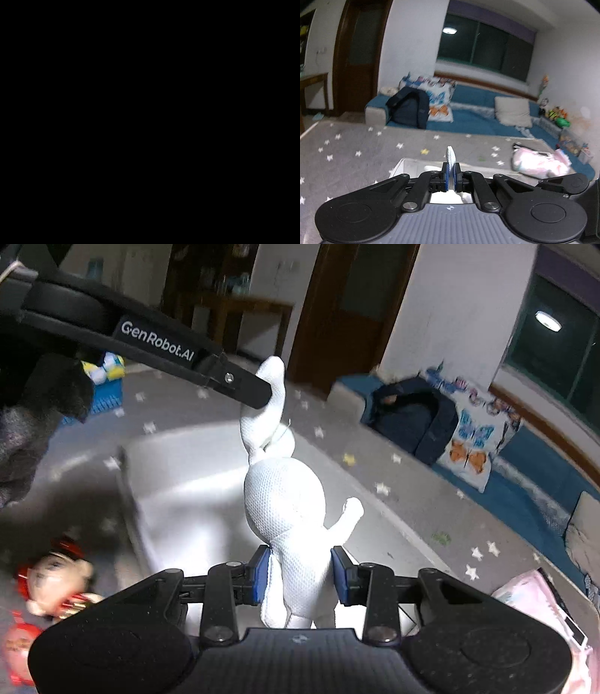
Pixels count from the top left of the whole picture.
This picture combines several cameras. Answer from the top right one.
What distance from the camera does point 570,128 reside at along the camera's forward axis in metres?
1.54

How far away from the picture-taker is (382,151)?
0.38m

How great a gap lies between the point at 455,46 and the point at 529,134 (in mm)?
1942

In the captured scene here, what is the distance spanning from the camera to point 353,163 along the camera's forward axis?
303 millimetres

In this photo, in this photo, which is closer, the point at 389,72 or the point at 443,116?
the point at 443,116

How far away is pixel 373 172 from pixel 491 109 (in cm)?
187.0

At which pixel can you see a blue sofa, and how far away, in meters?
(478, 112), 1.904 meters

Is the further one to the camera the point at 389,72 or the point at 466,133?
the point at 389,72

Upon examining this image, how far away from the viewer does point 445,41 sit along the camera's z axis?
2.12 m

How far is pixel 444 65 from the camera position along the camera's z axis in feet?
7.10

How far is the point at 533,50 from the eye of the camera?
2.33m

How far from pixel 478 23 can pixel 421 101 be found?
209.1cm

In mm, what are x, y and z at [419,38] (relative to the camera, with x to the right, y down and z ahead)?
(-418, -1243, 1518)

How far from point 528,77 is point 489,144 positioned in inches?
113.29

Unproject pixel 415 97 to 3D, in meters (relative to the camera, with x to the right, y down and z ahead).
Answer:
(-0.328, -0.307, 1.200)

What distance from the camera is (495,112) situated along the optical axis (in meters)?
1.94

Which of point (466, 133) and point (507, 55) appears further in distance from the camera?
point (507, 55)

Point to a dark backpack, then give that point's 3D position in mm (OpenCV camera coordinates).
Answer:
(411, 109), at (-363, -202, 1205)

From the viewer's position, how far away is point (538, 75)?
2.29 m
